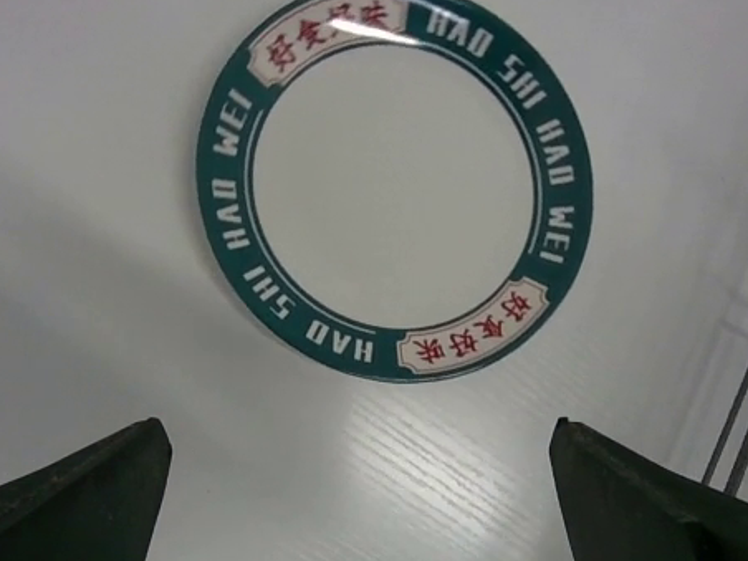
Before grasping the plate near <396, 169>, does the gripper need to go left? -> nope
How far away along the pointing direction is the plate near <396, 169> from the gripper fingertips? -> approximately 17.6 centimeters
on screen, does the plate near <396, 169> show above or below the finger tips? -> above
